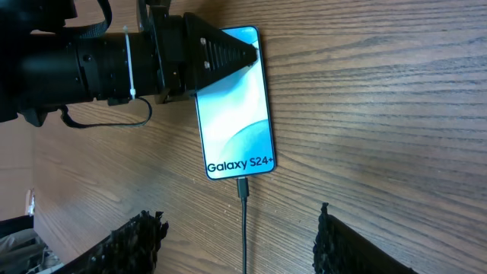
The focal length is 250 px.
<question>how far till the fingertips are even with the phone
Roughly is fine. Write numbers in words.</question>
<answer>one hundred eighty-eight millimetres</answer>
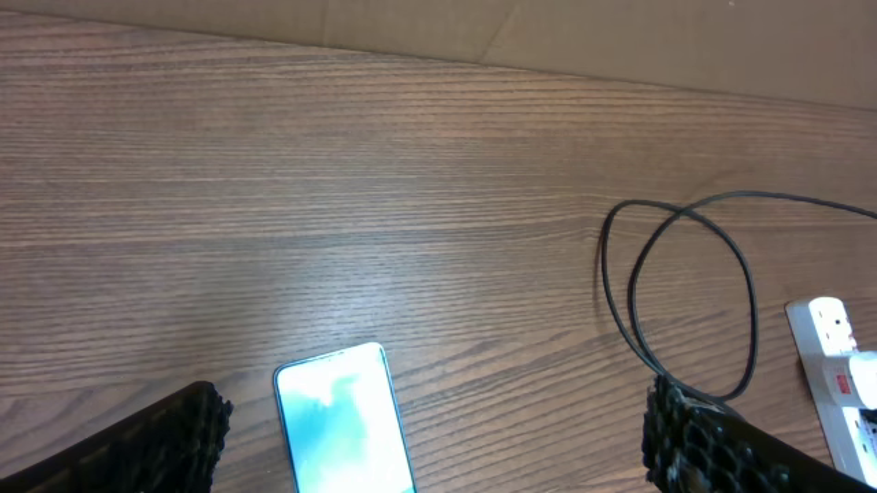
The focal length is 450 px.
<question>how far till the fingertips are even with the phone
Roughly is fine. Write numbers in words.</question>
<answer>one hundred fifty-three millimetres</answer>
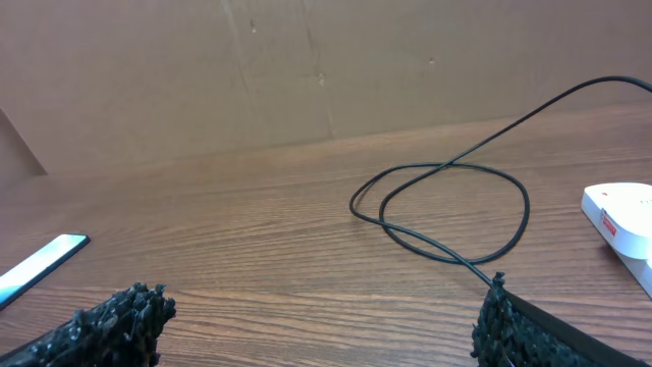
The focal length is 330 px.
<question>how far till the fingertips are even with the power strip
Roughly is fine. Write numbers in words.</question>
<answer>one hundred fifty-five millimetres</answer>
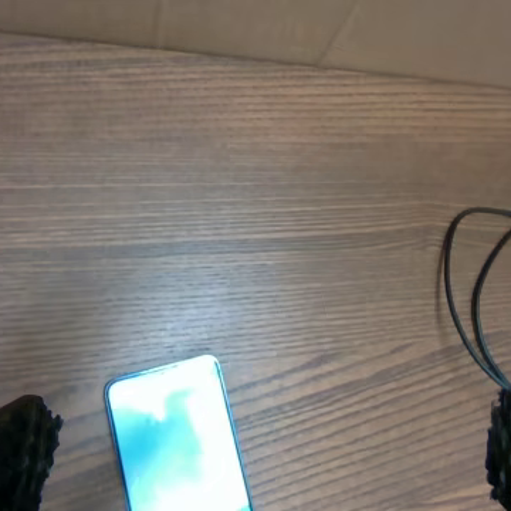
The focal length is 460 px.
<question>how far till the fingertips are even with the phone
Roughly is fine. Write numbers in words.</question>
<answer>one hundred fifty-eight millimetres</answer>
